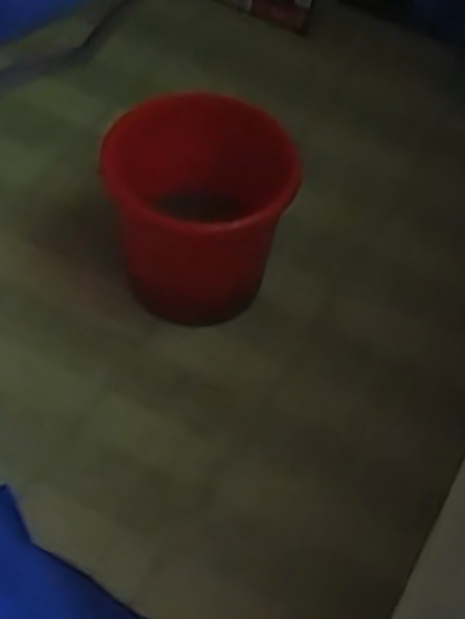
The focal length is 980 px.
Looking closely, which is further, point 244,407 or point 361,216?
point 361,216

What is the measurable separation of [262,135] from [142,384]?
1.443ft

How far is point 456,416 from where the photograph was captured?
155.4 cm

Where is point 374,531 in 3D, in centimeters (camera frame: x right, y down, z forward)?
(21.3, 33.3, 143.9)

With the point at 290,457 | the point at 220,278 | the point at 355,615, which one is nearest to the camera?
the point at 355,615

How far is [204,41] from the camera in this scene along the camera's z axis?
2021mm

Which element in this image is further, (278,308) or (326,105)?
(326,105)

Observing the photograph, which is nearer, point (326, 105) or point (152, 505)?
point (152, 505)

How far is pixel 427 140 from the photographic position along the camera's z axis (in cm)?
177.9

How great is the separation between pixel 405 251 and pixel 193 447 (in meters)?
0.522

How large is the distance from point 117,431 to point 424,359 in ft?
1.710

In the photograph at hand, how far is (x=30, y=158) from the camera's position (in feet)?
5.879

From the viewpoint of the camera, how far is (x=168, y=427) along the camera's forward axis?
1551mm

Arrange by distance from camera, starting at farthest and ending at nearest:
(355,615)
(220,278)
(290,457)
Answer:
(220,278), (290,457), (355,615)

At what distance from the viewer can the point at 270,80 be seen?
75.61 inches

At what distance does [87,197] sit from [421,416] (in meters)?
0.696

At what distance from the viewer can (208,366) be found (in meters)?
1.624

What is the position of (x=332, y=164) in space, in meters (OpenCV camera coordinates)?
(0.184, -0.265, 1.807)

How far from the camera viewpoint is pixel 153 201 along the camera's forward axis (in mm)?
1442

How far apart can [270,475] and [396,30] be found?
1.093m

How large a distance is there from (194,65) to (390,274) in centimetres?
63.8

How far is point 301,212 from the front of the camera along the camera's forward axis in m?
1.769

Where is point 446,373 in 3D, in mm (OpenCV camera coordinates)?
(354, 106, 1601)
